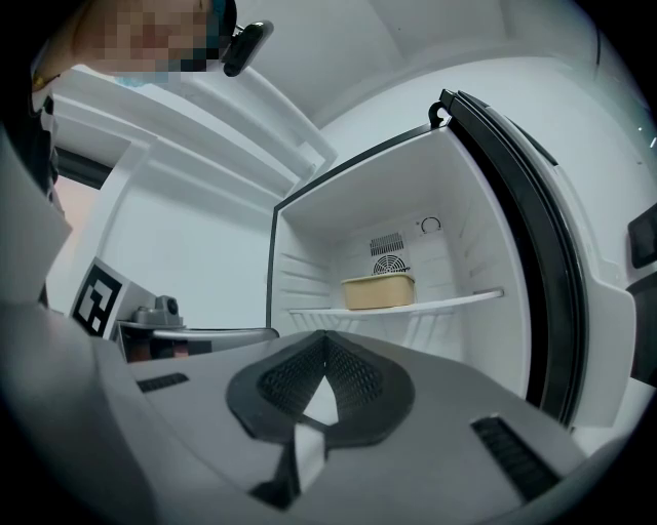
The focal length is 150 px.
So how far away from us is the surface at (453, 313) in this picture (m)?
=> 0.270 m
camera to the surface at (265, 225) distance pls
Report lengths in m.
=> 0.978 m
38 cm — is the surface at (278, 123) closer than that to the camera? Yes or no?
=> No
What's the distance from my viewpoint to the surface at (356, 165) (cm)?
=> 24.4 cm
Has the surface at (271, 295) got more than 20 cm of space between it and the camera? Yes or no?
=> Yes
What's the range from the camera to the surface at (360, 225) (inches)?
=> 16.8 in
